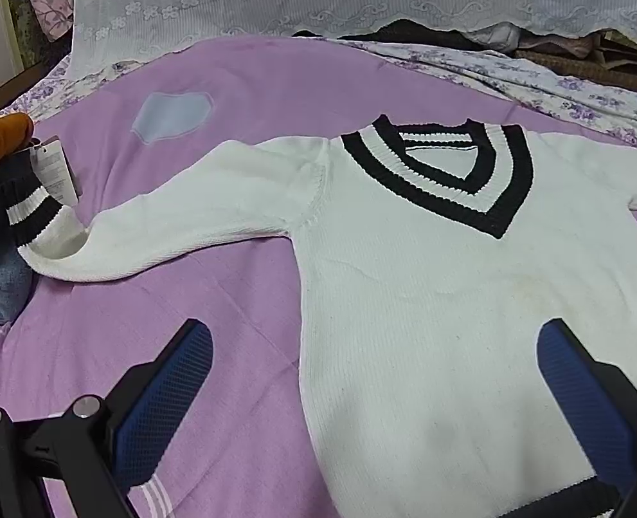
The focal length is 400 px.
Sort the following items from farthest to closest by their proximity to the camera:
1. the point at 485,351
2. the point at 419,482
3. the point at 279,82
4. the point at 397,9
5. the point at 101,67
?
the point at 101,67
the point at 397,9
the point at 279,82
the point at 485,351
the point at 419,482

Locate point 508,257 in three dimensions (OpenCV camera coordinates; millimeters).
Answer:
(158, 1, 304)

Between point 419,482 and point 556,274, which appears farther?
point 556,274

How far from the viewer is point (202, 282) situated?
0.312 meters

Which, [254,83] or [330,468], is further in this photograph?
[254,83]

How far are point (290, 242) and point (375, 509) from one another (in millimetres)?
225

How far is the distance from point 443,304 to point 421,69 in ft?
1.654

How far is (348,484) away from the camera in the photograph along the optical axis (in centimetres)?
19.6

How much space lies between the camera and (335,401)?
0.776ft

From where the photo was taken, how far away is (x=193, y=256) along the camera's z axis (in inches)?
13.04

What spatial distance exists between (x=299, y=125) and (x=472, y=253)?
29.3cm

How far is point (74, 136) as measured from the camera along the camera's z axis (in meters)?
0.547

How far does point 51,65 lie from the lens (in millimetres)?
1209

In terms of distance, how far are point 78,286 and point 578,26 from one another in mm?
902

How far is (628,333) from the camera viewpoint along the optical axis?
230 mm

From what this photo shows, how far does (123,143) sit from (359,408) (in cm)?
45.8

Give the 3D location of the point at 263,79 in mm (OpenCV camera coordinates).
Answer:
(-101, -298, 615)

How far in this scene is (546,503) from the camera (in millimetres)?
162

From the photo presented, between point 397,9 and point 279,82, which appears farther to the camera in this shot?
point 397,9

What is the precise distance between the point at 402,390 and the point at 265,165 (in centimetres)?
26.7

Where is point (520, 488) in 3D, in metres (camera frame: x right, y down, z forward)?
(0.108, 0.136, 0.176)

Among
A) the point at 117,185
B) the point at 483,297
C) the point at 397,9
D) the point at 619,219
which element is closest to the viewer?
the point at 483,297

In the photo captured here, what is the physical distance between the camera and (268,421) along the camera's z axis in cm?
23.2
